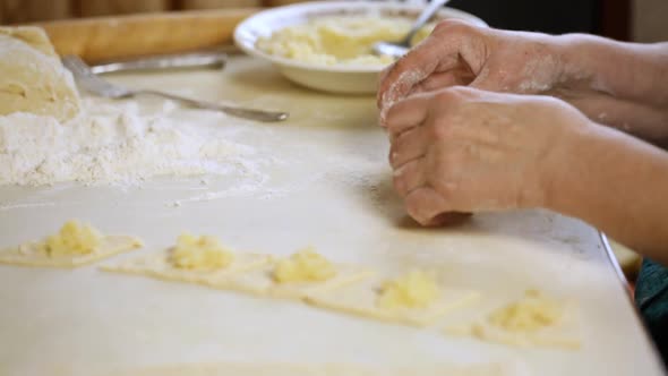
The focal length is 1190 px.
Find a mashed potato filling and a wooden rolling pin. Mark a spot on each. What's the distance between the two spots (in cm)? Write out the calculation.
Mashed potato filling: at (339, 39), depth ≈ 100.9 cm
Wooden rolling pin: at (143, 33), depth ≈ 103.5 cm
Gap across the image ≈ 17.1 cm
Depth gap = 103.5 − 100.9 = 2.6 cm
Straight-line distance = √(gap across the image² + depth gap²) = √(17.1² + 2.6²) = 17.3 cm
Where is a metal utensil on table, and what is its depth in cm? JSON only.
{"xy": [123, 92], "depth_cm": 93.5}
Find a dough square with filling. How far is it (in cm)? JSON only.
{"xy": [369, 308], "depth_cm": 65.3}
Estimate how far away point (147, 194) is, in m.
0.777
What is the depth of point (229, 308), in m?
0.662
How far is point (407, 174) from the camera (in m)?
0.727
